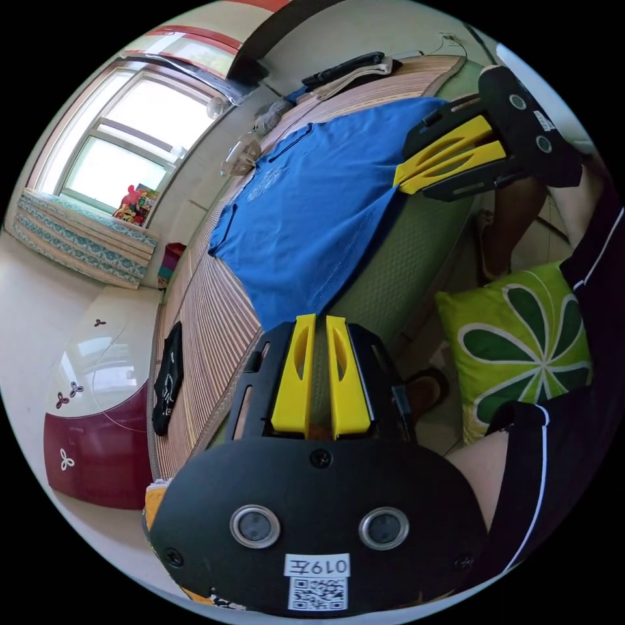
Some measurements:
Farther one, pixel [355, 246] or pixel [201, 383]? Pixel [201, 383].
Say the depth of pixel [419, 235]. (Unit: cm) Around 26.3 cm.
From the camera's point of view, which is nearer: pixel [457, 411] or pixel [265, 221]? Pixel [265, 221].
What distance separates pixel [399, 267] from the camera (cm)? Around 27.2 cm.
Pixel [162, 234] — depth (cm)? Around 175.1 cm.
Between pixel [265, 221] and pixel [355, 246], how far is it (cm)? Around 29.2 cm.
Measure how far pixel [399, 267] and pixel [201, 383] are from each other. (Unit: cm) Around 57.3 cm.
